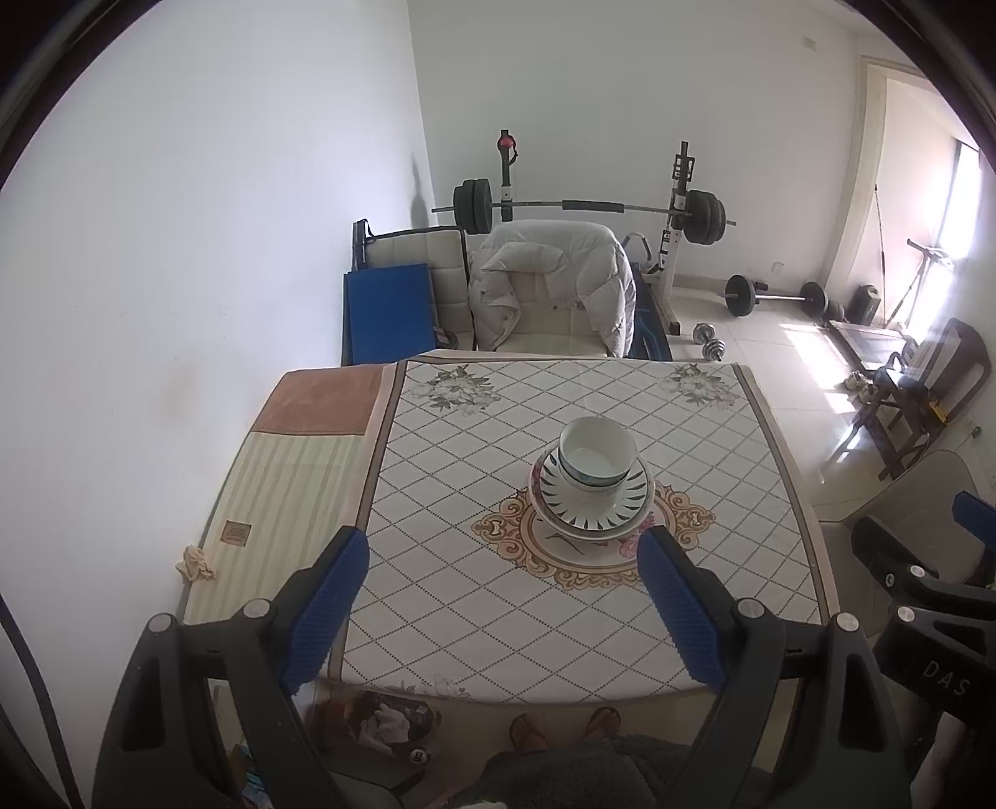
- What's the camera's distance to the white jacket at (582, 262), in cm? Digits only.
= 119
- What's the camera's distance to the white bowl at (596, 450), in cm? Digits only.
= 58
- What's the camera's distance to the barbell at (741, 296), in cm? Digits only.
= 207
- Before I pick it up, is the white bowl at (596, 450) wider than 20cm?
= No
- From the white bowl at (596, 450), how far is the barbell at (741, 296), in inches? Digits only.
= 89
